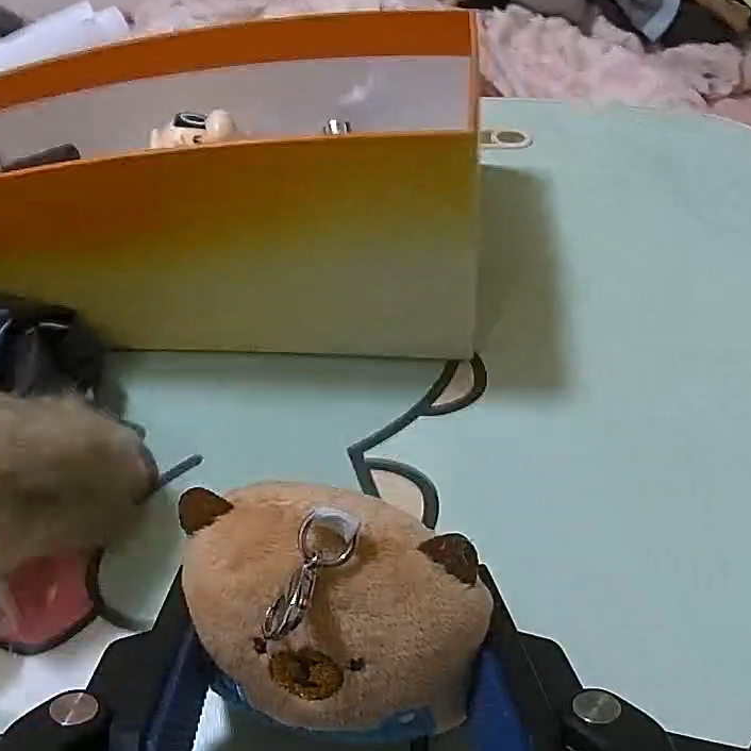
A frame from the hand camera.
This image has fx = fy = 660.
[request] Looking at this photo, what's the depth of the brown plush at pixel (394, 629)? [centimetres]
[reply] 8.5 cm
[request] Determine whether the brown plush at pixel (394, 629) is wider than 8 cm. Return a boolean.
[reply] false
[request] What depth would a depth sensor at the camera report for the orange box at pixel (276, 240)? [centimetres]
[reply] 15.1 cm
